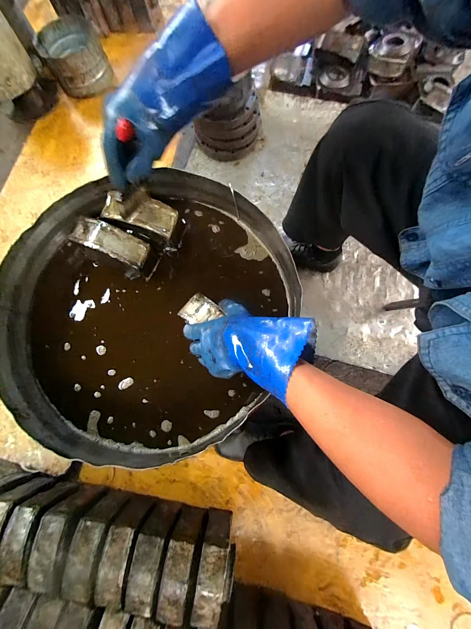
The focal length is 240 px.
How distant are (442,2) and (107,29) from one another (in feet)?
5.922

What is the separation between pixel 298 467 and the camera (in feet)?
1.272

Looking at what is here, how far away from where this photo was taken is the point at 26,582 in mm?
565

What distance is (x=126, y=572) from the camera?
0.557 m

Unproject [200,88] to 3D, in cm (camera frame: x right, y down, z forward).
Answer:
(-4.3, -27.7, 29.6)

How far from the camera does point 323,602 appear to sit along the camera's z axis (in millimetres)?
678

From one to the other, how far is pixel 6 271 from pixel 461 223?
73.1 cm

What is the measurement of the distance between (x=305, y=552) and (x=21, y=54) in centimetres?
208.1

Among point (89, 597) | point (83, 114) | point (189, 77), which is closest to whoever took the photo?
point (189, 77)

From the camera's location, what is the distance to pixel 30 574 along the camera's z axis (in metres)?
0.564

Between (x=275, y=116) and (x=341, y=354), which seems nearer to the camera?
(x=341, y=354)

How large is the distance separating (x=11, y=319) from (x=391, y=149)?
0.749 metres

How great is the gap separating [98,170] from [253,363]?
121.3 cm

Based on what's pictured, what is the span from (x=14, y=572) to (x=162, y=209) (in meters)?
0.908

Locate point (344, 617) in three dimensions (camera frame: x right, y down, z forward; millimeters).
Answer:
(302, 833, 665)

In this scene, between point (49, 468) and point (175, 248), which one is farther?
point (49, 468)

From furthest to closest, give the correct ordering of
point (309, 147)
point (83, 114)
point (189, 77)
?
point (83, 114), point (309, 147), point (189, 77)

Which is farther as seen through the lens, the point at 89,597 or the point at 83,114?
the point at 83,114

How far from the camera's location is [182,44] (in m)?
0.268

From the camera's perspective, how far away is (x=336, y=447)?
243 mm

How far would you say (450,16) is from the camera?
201mm

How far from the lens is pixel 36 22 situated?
136.6cm

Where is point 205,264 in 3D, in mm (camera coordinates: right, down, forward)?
(-70, -115, 562)
